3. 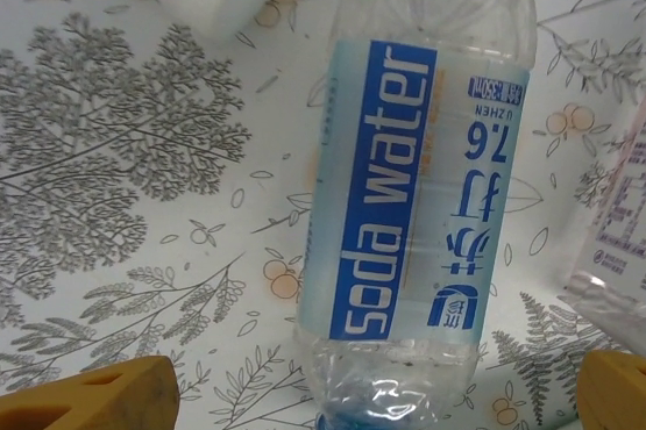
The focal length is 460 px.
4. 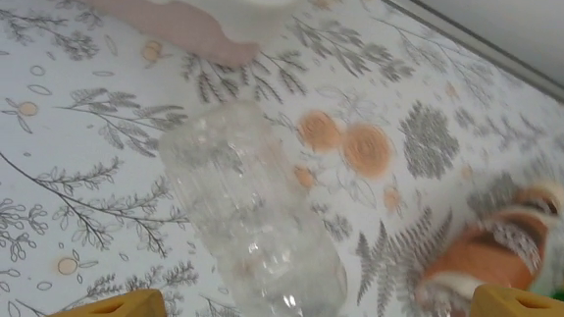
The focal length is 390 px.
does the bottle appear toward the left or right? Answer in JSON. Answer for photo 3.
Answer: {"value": "right"}
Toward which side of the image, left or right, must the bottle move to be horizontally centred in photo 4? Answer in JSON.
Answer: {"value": "left"}
